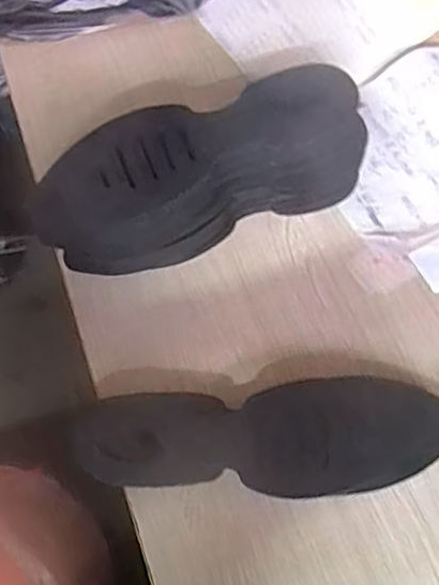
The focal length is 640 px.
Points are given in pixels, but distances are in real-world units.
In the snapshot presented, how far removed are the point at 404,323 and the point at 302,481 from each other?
0.607 feet

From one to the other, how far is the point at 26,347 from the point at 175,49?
818 millimetres

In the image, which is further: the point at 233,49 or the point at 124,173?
the point at 233,49

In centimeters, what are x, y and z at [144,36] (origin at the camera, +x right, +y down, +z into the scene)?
(-9.0, -30.3, 75.3)

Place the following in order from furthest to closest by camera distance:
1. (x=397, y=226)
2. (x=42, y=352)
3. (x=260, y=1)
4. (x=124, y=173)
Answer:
(x=42, y=352)
(x=260, y=1)
(x=397, y=226)
(x=124, y=173)

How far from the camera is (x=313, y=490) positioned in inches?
21.15

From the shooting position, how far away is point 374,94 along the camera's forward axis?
702mm

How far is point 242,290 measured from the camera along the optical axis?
0.63 m

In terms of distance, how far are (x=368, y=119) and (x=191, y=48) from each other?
224mm

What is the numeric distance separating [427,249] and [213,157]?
0.25 meters

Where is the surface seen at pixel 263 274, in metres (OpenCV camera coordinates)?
(0.044, -0.018, 0.634)

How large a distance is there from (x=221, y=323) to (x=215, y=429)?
11.5cm

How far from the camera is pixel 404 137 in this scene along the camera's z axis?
68.3 cm

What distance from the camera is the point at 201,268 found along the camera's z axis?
2.095 feet

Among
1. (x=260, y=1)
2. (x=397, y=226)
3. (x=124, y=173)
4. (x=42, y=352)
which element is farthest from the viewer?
(x=42, y=352)

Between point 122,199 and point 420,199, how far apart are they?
12.47 inches

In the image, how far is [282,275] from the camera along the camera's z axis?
0.63 m

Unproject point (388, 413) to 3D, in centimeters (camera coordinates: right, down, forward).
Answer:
(14.0, 10.0, 53.1)

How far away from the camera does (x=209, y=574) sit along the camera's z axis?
0.53 meters

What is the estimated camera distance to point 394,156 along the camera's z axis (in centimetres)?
67.6

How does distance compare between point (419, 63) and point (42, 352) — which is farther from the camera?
point (42, 352)

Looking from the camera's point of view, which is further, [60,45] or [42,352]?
[42,352]

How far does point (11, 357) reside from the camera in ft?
4.42
